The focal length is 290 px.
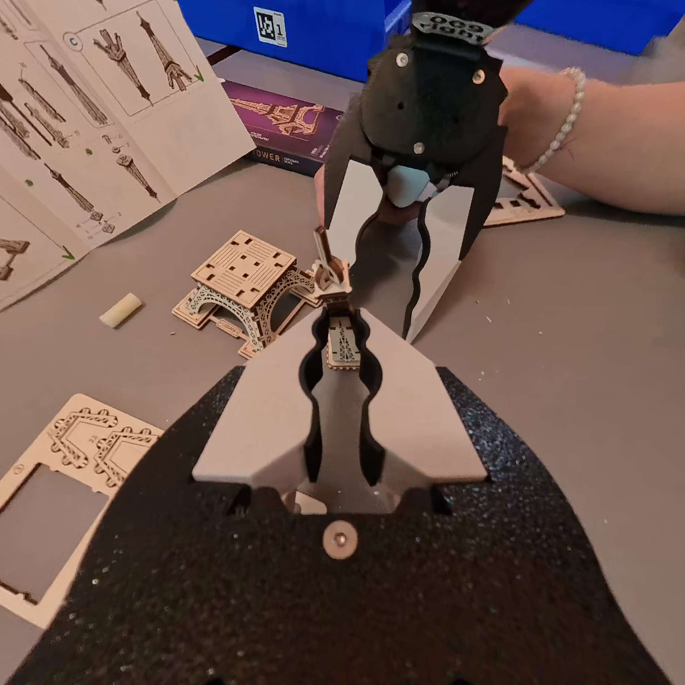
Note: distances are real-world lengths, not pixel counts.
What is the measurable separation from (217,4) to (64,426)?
1.658 feet

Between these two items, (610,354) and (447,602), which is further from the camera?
(610,354)

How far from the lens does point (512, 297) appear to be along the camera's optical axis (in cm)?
22.9

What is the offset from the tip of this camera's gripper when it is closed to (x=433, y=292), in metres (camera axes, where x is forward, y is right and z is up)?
(0.029, 0.057, 0.017)

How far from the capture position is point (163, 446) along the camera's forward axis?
7.0 cm

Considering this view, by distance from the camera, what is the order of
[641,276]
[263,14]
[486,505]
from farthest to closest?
1. [263,14]
2. [641,276]
3. [486,505]

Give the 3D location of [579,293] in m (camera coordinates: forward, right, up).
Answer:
(0.235, 0.193, 0.040)

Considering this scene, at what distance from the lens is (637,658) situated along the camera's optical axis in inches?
1.63

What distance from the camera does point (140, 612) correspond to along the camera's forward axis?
0.042m

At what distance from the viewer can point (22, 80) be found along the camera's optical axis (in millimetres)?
181

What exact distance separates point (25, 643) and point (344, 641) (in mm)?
190

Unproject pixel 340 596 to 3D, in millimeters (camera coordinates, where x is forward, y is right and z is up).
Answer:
(44, 0, -39)

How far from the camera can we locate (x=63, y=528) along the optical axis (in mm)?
147

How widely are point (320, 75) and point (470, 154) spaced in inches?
13.39

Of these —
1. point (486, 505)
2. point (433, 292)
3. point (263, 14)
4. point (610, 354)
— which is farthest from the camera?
point (263, 14)

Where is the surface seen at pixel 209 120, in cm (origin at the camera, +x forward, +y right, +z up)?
(25.2, -11.7, 19.4)

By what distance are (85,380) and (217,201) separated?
17.7 centimetres

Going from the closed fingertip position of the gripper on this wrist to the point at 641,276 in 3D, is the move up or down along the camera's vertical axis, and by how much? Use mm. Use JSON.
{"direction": "up", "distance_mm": 42}

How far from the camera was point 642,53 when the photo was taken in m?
0.479

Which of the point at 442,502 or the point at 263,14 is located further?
the point at 263,14

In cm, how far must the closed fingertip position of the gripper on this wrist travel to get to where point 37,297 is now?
22.4

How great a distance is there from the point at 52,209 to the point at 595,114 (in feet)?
1.291

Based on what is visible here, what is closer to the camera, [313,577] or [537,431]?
[313,577]

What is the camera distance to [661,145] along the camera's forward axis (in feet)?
0.708

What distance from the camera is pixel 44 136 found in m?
0.192

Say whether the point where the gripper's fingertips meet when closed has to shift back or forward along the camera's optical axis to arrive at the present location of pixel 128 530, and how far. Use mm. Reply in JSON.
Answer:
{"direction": "back", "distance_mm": 98}

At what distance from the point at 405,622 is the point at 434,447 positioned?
0.035 m
